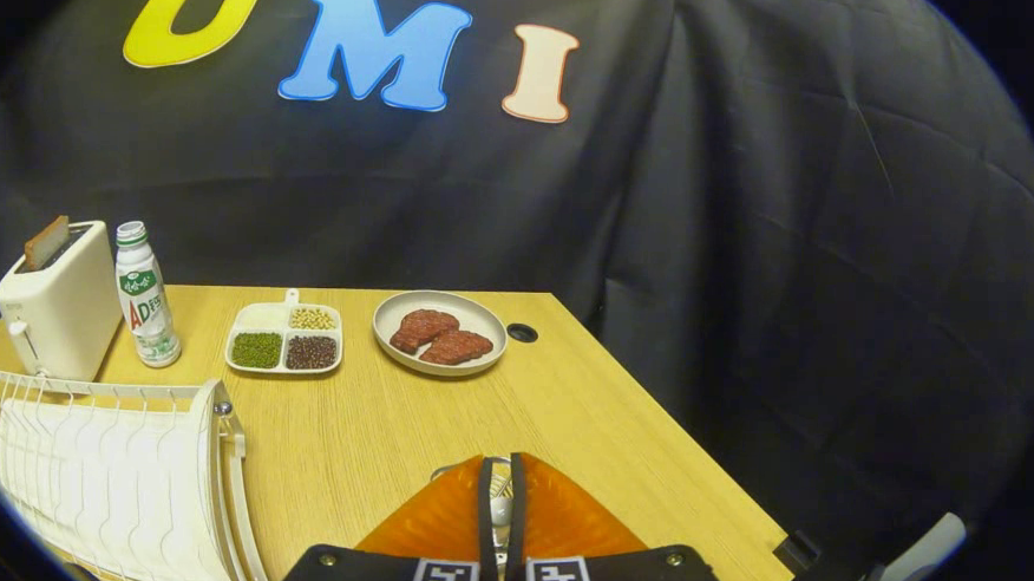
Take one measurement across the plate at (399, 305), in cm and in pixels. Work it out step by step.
True size ≈ 19.9 cm
Edges: (374, 314), (503, 351)
Size in the image = sqrt((503 - 374)^2 + (351 - 314)^2) = 134 px
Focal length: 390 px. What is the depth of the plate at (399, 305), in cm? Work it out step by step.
Distance from the camera = focal length * true size / size in the image = 390 * 19.9 / 134 = 57.9 cm
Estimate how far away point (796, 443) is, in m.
0.619
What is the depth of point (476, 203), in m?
0.837
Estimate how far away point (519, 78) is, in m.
0.737
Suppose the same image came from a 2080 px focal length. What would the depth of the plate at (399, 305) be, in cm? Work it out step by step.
Distance from the camera = focal length * true size / size in the image = 2080 * 19.9 / 134 = 308.9 cm
